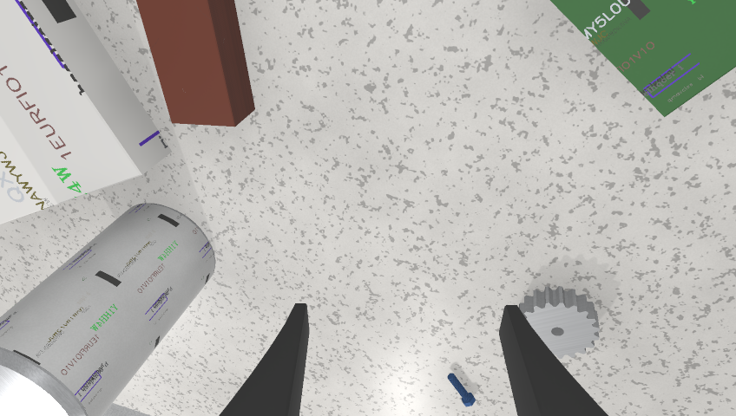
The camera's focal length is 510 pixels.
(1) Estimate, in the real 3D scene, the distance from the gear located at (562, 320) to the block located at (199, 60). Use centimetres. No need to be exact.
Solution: 22
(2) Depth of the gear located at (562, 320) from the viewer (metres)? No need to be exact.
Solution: 0.26
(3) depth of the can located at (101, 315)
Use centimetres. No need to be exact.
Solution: 24
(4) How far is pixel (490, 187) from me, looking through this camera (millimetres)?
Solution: 244
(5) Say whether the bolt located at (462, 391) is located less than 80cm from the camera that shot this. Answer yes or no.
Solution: yes
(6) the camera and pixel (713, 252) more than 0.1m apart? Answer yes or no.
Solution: yes
